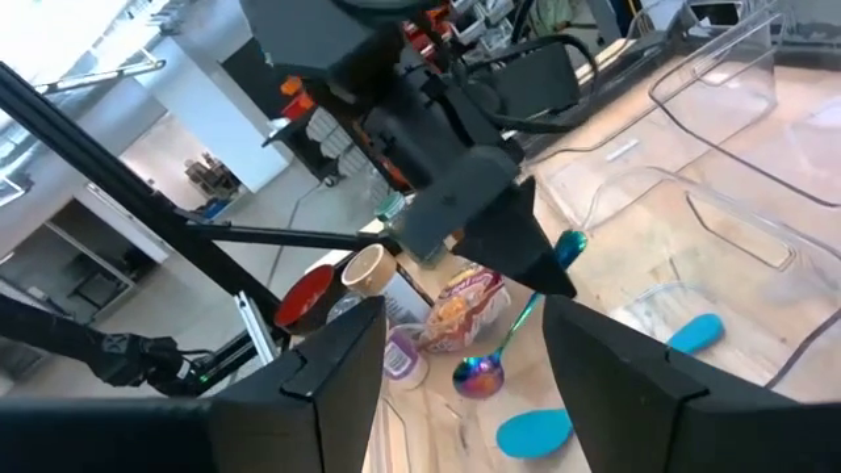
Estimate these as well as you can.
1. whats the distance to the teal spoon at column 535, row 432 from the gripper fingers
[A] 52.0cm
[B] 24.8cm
B
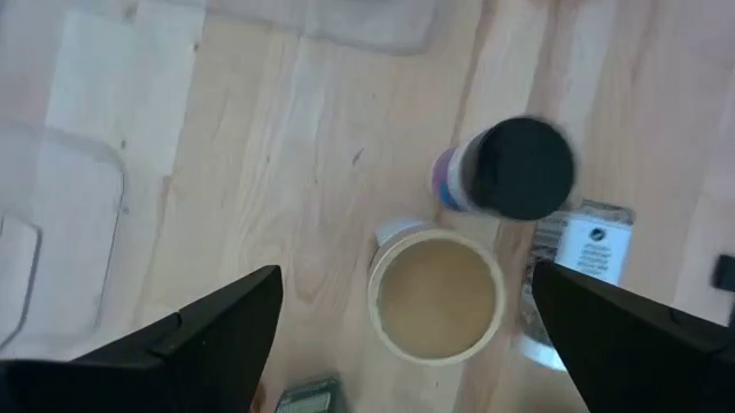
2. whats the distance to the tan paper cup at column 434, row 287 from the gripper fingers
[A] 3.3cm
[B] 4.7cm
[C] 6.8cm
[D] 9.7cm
B
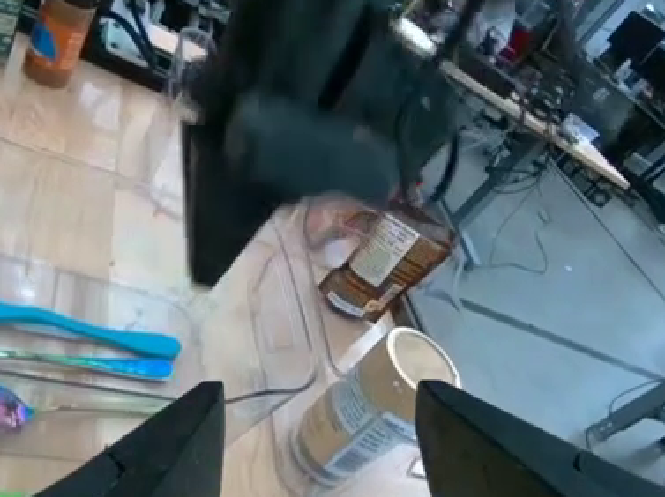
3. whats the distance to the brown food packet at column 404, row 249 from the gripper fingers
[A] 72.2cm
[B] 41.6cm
B
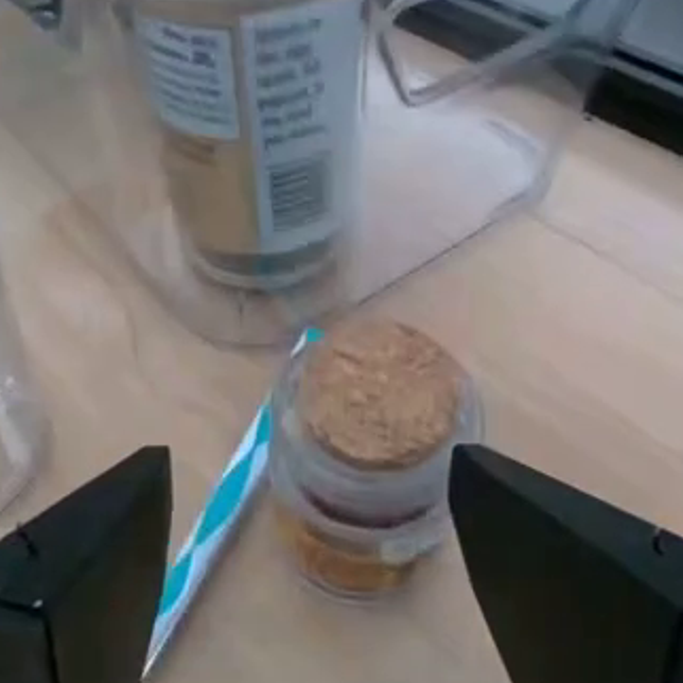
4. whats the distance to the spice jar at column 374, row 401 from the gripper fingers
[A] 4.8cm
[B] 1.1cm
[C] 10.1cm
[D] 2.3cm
D
